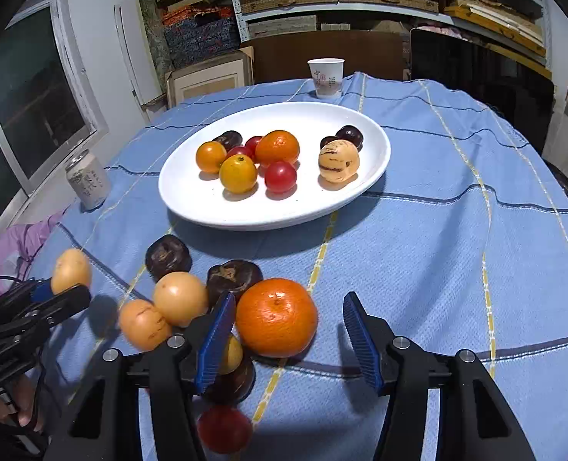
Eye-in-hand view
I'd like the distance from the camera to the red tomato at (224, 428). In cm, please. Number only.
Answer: 8.6
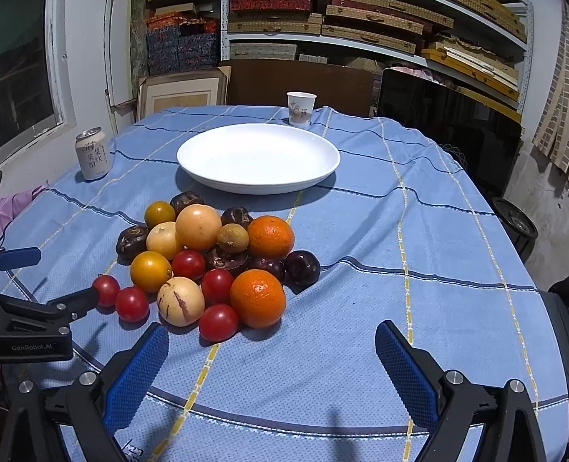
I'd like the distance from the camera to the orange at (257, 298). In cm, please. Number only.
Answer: 17.5
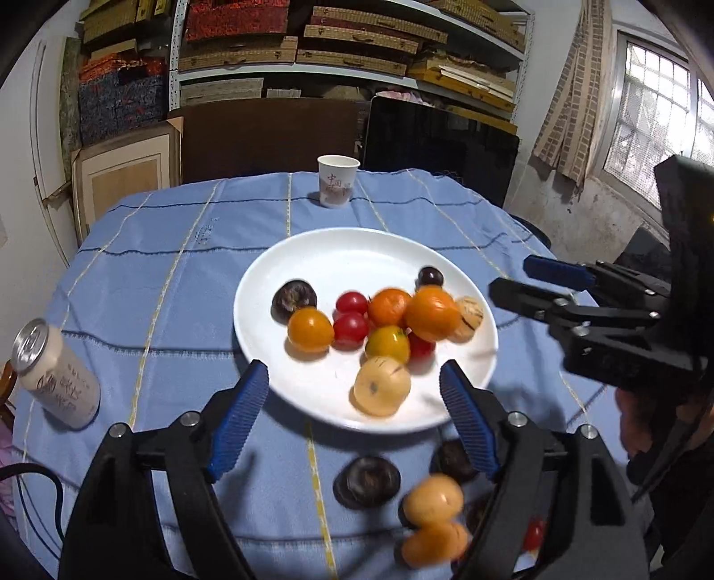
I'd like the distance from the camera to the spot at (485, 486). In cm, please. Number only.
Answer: 16.3
